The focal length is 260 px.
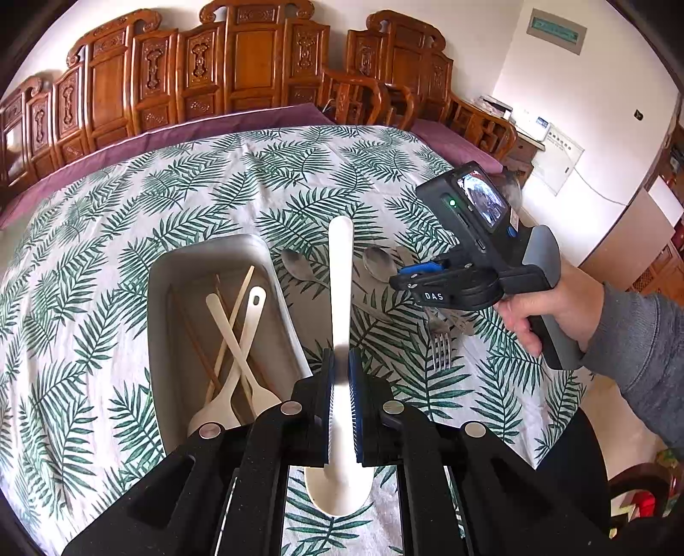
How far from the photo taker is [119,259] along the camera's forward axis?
10.25 inches

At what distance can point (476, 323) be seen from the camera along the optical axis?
0.990 feet

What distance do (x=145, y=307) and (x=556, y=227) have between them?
6.754ft

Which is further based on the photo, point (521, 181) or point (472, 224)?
point (521, 181)

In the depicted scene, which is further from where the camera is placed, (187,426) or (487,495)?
(187,426)

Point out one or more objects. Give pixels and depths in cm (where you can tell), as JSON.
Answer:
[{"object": "grey tray", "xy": [205, 265], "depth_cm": 25.2}, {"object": "long white plastic spoon", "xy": [340, 273]}]

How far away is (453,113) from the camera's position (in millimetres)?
1235

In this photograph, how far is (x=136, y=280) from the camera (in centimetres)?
25.0

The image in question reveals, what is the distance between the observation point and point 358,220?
376mm

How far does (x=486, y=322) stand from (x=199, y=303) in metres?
0.344

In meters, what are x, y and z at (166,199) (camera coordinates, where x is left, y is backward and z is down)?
(0.287, -0.343, -0.151)

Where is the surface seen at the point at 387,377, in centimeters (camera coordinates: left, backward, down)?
(-4.5, -24.4, 8.4)

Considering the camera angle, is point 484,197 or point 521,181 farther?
point 521,181

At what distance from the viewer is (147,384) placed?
19.0 centimetres

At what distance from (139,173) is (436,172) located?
2.167 ft

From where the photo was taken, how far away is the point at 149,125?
0.765 metres

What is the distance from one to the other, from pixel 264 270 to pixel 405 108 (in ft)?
2.681

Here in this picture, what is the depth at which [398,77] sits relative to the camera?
1.064m
